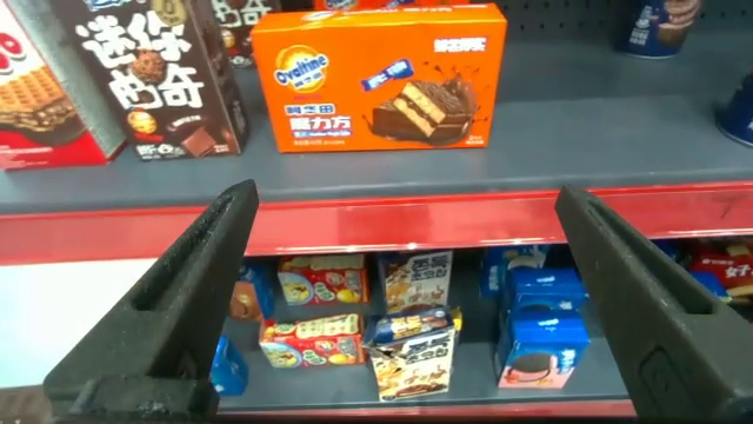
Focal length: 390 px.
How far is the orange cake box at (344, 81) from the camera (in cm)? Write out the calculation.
Real span ≈ 16.9 cm
Edge pixels: (262, 85), (497, 74)
Span in pixels = √((497 - 262)² + (85 - 74)²) = 235 px
Depth = focal length · real span / span in pixels = 390 · 16.9 / 235 = 28.0 cm
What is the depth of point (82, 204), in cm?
29.7
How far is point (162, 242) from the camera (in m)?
0.299
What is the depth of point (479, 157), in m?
0.313
